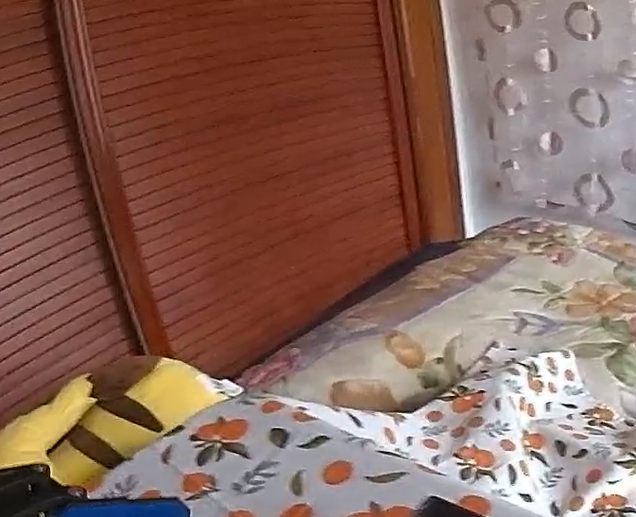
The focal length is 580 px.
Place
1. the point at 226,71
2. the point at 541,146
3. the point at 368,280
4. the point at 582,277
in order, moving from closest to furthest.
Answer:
1. the point at 226,71
2. the point at 582,277
3. the point at 368,280
4. the point at 541,146

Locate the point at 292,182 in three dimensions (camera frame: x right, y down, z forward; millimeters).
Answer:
(-51, -149, 1137)

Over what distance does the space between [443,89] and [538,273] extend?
126.5 centimetres

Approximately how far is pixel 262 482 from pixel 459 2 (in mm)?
2146

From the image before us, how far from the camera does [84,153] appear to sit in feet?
2.792

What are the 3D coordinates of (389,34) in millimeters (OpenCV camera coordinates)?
(140, -510, 1240)

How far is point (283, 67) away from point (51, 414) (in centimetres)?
75.7

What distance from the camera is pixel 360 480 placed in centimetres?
33.7

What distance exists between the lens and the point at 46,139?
2.741 ft

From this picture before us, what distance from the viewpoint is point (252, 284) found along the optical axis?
3.603 ft

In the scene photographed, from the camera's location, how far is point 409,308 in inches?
41.00

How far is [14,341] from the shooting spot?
2.710ft

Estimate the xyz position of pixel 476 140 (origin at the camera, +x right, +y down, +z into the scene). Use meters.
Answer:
(0.608, -0.489, 2.244)

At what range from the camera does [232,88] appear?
1.016m

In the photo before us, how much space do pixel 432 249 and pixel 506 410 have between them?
29.41 inches

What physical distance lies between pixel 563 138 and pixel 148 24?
5.153 ft

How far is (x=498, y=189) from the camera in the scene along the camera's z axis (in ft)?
7.343

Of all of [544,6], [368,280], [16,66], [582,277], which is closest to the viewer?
[16,66]

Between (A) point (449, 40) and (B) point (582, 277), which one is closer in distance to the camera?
(B) point (582, 277)

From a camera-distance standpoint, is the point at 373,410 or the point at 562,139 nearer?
the point at 373,410

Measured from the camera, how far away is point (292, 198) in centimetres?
113.9

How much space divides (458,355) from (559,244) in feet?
1.672

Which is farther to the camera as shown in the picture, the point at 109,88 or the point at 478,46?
the point at 478,46
